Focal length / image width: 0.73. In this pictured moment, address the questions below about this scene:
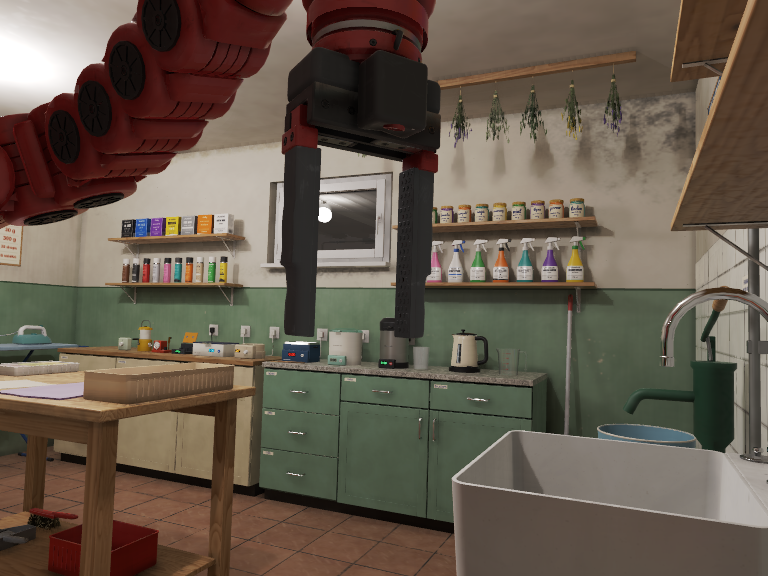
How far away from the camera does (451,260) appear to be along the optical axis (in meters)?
3.621

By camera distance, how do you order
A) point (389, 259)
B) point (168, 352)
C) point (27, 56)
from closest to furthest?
point (27, 56) → point (389, 259) → point (168, 352)

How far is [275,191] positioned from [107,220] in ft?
5.545

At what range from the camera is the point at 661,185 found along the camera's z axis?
315.6cm

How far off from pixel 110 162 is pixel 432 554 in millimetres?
2709

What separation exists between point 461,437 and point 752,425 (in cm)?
178.8

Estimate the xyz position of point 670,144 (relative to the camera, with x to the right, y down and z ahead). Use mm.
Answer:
(1596, -799, 3151)

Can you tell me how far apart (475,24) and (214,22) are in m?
2.347

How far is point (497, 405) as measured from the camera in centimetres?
293.7

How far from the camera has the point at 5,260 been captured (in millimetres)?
4410

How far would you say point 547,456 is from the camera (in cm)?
144.5

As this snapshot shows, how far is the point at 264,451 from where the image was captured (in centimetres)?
349.5

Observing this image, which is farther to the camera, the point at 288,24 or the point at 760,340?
the point at 288,24

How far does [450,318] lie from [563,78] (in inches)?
60.22

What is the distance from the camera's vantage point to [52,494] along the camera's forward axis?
11.522 feet

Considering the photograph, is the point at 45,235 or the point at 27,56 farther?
the point at 45,235

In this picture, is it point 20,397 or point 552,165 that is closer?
point 20,397

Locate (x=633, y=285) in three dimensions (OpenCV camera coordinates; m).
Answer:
(1.402, -0.014, 3.180)

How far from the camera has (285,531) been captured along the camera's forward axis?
301.7 centimetres

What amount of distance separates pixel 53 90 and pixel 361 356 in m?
2.492

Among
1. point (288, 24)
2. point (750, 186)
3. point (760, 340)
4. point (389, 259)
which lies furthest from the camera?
point (389, 259)

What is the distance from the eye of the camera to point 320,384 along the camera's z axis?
3368 millimetres

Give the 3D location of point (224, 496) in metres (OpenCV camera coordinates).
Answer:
(-0.608, 0.795, 2.157)
